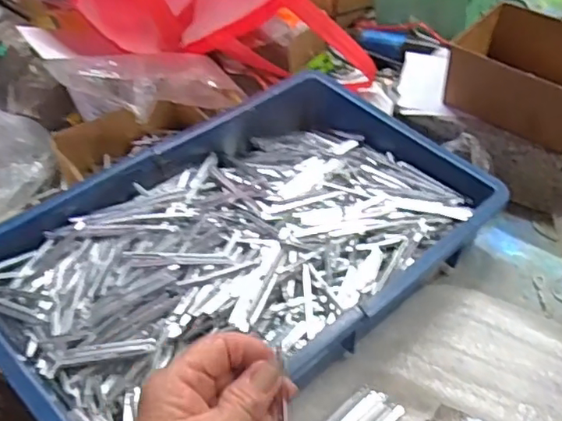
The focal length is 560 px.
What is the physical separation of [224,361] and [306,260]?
22.5 centimetres

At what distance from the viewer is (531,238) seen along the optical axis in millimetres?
565

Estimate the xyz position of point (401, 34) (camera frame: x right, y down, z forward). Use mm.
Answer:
(164, -231, 771)

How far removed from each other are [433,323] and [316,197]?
0.172 meters

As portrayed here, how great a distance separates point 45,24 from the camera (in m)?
0.747

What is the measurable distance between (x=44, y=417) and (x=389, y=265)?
29.7cm

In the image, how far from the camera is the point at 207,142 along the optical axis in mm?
616

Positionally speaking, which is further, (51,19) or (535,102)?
(51,19)

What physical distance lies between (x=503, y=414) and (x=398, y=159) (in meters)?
0.289

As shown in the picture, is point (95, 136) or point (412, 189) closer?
point (412, 189)

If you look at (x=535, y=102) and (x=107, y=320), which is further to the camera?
(x=535, y=102)

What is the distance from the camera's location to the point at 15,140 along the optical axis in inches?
26.53

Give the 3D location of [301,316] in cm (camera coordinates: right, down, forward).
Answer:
(1.8, 9.4, 48.5)

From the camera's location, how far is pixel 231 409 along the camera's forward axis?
274 mm

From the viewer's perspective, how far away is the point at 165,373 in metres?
0.279

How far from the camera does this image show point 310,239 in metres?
0.524

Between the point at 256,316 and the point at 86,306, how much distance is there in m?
0.141

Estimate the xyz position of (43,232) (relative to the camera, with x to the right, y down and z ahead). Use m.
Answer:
(-0.208, 0.024, 0.538)

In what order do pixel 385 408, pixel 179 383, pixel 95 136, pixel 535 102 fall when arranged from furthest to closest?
pixel 95 136 → pixel 535 102 → pixel 385 408 → pixel 179 383

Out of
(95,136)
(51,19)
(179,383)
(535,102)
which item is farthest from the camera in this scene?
(51,19)

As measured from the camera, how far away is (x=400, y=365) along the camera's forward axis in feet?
1.530

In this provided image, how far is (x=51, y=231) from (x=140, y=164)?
0.331 feet

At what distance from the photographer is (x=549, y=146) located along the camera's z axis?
21.52 inches
